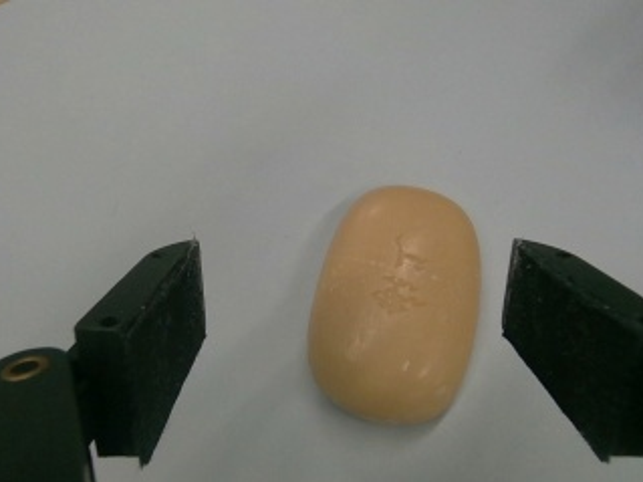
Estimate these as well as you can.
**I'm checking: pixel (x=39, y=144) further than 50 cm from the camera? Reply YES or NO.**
NO

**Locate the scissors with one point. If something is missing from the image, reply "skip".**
skip

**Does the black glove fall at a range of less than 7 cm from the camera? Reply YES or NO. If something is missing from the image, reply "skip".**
skip

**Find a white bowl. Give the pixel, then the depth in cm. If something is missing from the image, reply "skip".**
skip

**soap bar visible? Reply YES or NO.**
YES

